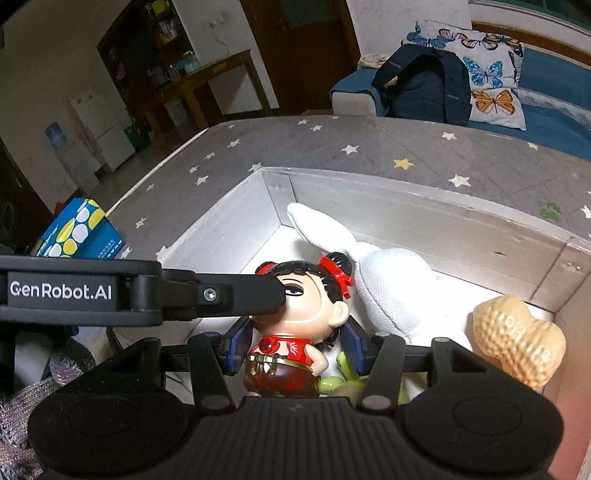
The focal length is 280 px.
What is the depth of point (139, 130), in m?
3.382
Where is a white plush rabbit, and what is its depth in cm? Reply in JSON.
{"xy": [395, 282], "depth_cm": 14.1}
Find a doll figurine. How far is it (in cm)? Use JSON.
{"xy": [284, 365], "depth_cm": 11.7}
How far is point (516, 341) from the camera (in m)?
0.107
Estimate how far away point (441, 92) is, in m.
0.818
